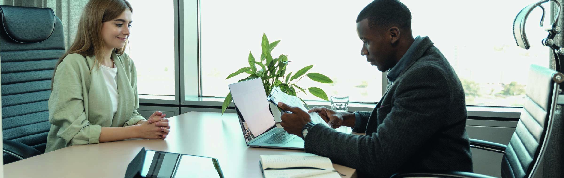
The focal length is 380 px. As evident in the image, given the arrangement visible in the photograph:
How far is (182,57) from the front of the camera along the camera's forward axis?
8.27 feet

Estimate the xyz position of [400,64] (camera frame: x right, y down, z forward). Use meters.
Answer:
(0.38, -0.08, 1.20)

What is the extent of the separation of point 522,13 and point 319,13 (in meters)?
1.29

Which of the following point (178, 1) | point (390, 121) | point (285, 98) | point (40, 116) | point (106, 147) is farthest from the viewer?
point (178, 1)

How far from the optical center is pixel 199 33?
2.69 meters

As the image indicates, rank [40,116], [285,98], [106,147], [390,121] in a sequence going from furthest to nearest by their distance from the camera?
1. [40,116]
2. [285,98]
3. [106,147]
4. [390,121]

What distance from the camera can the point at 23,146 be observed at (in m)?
1.48

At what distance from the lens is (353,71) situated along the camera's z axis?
236 centimetres

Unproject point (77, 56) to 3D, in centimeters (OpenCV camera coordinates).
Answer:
(-79, -12, 146)

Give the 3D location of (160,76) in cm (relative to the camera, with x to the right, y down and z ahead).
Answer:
(-88, -9, 275)

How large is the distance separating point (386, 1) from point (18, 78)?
1.69 meters

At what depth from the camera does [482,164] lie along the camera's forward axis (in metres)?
2.03

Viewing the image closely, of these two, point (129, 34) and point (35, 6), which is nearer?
point (129, 34)

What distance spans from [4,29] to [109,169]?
114 cm

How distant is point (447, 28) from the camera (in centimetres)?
216

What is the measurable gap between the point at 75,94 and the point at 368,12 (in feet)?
3.52

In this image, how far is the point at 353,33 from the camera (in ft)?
7.64

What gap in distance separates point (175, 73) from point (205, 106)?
0.99 ft

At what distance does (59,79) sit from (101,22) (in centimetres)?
29

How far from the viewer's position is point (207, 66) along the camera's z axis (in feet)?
8.86

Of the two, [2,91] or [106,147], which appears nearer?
[106,147]

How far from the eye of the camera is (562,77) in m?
1.02

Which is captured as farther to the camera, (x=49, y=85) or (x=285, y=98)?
(x=49, y=85)
